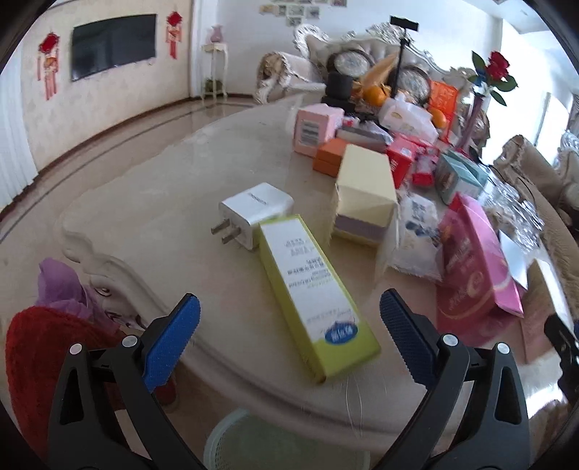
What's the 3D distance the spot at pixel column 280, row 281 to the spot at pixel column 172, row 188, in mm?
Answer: Straight line: 165mm.
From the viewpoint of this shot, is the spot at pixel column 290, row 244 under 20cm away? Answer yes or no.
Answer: yes
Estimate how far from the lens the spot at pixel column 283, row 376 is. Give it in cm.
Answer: About 9.7cm.
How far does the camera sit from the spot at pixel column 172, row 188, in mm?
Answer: About 203mm from the camera.
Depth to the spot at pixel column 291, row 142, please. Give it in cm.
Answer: 31.7cm from the camera.
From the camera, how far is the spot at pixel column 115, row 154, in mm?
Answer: 1463mm, roughly.
